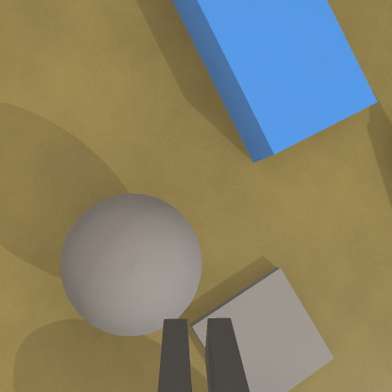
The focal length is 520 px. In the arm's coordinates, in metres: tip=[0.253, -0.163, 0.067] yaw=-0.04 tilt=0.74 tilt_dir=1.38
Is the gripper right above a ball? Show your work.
Ball: at (131, 264)
Going straight down, the gripper lands at: (163, 307)
Gap right in the picture ≈ -0.012 m
Gap up in the picture ≈ 0.016 m
Picture right, in the arm's axes = (cos(yaw), sin(yaw)) = (cos(-0.04), sin(-0.04)) = (0.999, -0.040)
Picture up, in the arm's axes = (-sin(yaw), cos(yaw)) = (0.040, 0.999)
Move = gap right × picture right + gap up × picture up = -0.012 × (0.999, -0.040) + 0.016 × (0.040, 0.999) = (-0.011, 0.016) m
Target = tip + move = (0.253, -0.163) + (-0.011, 0.016) = (0.242, -0.147) m
Length of the move = √((-0.011)² + 0.016²) = 0.019 m
Lined up (within 0.02 m)? 0.019 < 0.02, so yes
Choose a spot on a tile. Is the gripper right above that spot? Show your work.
Tile: at (270, 334)
Going straight down, the gripper lands at: (163, 307)
Gap right in the picture ≈ 0.058 m
Gap up in the picture ≈ -0.021 m
Picture right, in the arm's axes = (cos(yaw), sin(yaw)) = (cos(-0.04), sin(-0.04)) = (0.999, -0.040)
Picture up, in the arm's axes = (-sin(yaw), cos(yaw)) = (0.040, 0.999)
Move = gap right × picture right + gap up × picture up = 0.058 × (0.999, -0.040) + (-0.021) × (0.040, 0.999) = (0.057, -0.023) m
Target = tip + move = (0.253, -0.163) + (0.057, -0.023) = (0.310, -0.186) m
Length of the move = √(0.057² + (-0.023)²) = 0.061 m
Lined up (within 0.02 m)? 0.061 ≥ 0.02, so no
